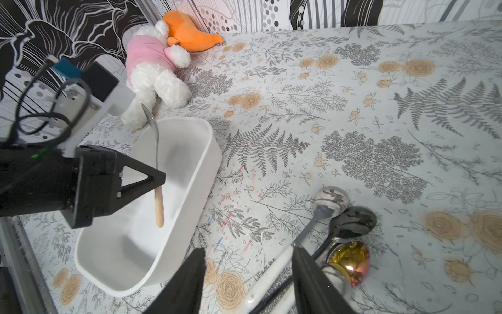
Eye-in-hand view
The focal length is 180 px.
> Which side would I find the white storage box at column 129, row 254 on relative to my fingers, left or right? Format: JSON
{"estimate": "left"}
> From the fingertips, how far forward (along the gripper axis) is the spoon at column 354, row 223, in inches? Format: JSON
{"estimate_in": 3.5}
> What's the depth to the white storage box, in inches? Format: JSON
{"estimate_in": 11.3}
